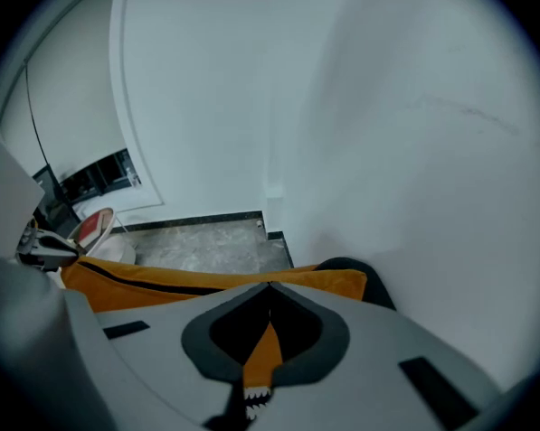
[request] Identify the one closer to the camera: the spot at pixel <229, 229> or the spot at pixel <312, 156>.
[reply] the spot at pixel <312, 156>
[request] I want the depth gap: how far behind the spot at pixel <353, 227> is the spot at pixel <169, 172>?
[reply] around 20.7 inches
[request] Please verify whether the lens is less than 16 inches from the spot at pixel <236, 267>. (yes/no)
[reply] no
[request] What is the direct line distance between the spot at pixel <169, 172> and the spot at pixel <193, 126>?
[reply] around 14.3 inches
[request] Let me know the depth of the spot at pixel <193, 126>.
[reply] around 25.4 inches
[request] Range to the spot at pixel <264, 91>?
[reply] around 22.6 inches
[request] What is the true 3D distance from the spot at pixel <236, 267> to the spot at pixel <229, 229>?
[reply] around 13.7 inches
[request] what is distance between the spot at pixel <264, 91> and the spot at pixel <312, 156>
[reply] around 20.5 inches
